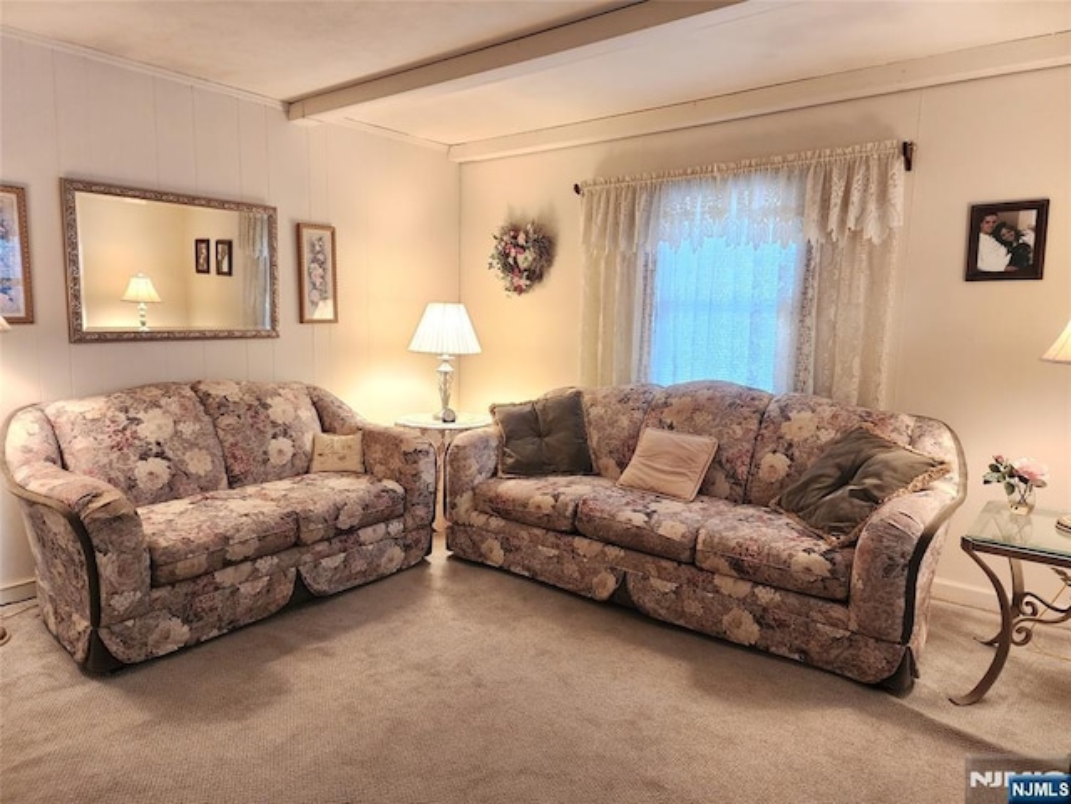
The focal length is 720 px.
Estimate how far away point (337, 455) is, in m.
3.797
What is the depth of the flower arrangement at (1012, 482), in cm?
260.9
